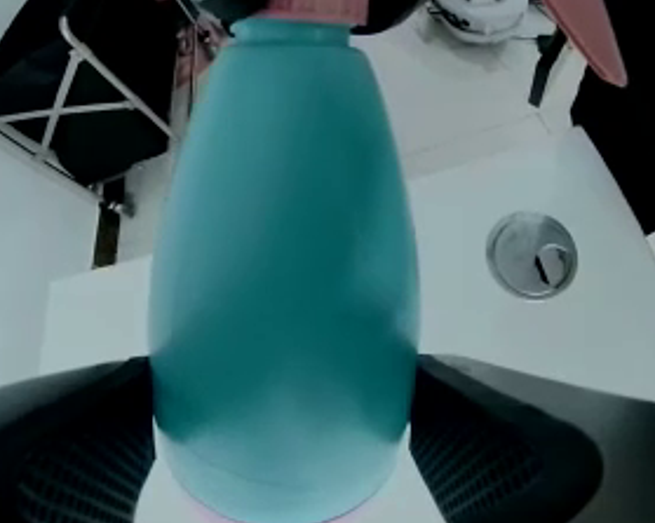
The depth of the teal spray bottle at pixel [287, 280] is 6 cm.
The depth of the spot at pixel [186, 308] is 7 cm.
The depth of the spot at pixel [280, 78] is 5 cm.
The depth of the spot at pixel [510, 240] is 26 cm.
The depth of the spot at pixel [606, 256] is 24 cm.
